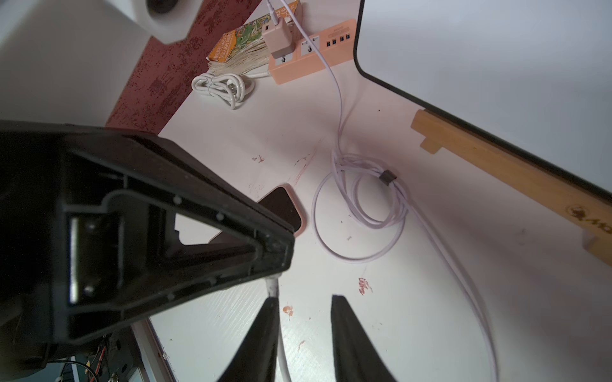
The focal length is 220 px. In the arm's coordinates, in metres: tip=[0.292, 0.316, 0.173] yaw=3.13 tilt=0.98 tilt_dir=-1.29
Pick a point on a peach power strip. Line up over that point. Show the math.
Peach power strip: pixel (310, 56)
Where the gripper would land: (362, 304)
Error right in the picture ≈ -0.038 m
Error up in the picture ≈ 0.348 m
Picture right, in the arm's axes = (cos(yaw), sin(yaw)) = (cos(3.13), sin(3.13)) = (-1.000, 0.012)
Picture up, in the arm's axes = (-sin(yaw), cos(yaw)) = (-0.012, -1.000)
Move = error right · picture right + error up · picture up = -0.038 · (-1.000, 0.012) + 0.348 · (-0.012, -1.000) = (0.034, -0.348) m
Goal = tip + move = (0.292, 0.316) + (0.034, -0.348) = (0.326, -0.032) m
Distance to move = √(0.034² + (-0.348)²) = 0.350 m
Lined up before the move (within 0.02 m)? 0.350 ≥ 0.02, so no
